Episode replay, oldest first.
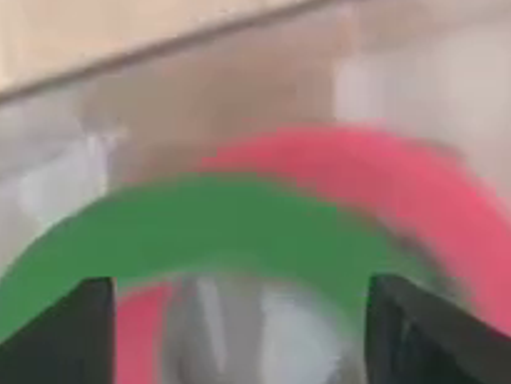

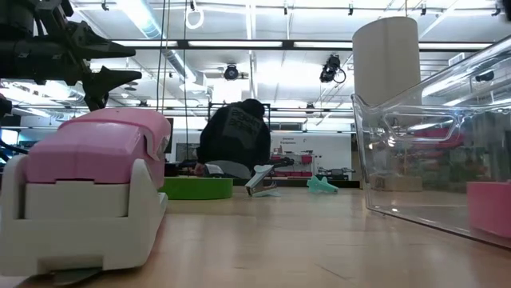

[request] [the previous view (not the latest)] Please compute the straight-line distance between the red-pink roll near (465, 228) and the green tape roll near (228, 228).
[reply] 72 mm
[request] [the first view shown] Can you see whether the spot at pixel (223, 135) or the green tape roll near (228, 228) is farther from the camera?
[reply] the spot at pixel (223, 135)
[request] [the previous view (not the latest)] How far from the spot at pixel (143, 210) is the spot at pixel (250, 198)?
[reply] 22 mm
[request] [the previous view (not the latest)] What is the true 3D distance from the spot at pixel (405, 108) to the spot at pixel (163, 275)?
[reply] 93 mm
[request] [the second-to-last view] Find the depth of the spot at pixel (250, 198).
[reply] 168 mm
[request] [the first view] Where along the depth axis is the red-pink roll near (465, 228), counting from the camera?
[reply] 210 mm
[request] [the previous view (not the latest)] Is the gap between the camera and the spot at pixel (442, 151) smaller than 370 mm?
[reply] yes
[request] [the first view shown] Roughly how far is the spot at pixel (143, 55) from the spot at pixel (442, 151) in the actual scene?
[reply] 87 mm
